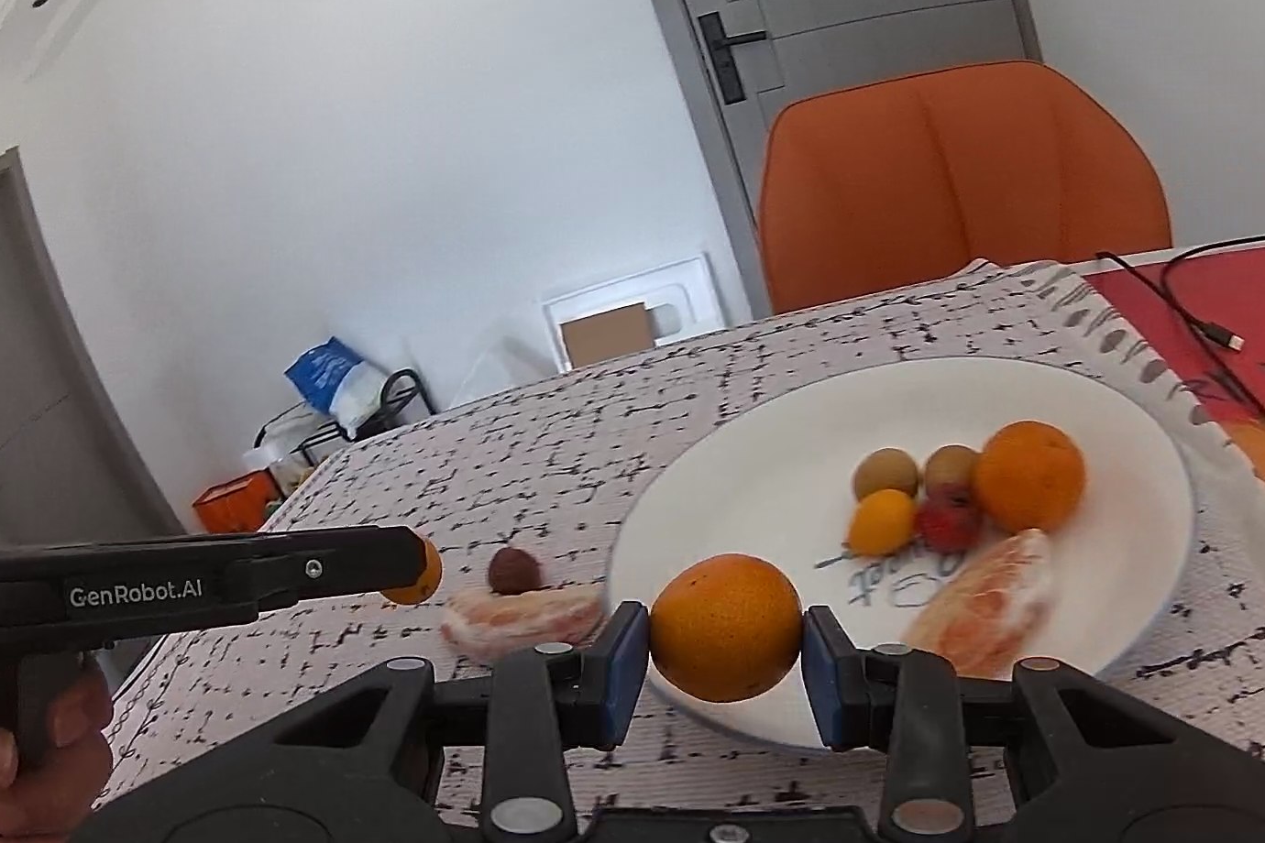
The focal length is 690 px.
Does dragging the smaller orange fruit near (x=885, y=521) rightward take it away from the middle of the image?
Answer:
yes
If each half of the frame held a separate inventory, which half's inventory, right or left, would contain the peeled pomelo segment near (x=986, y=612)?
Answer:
right
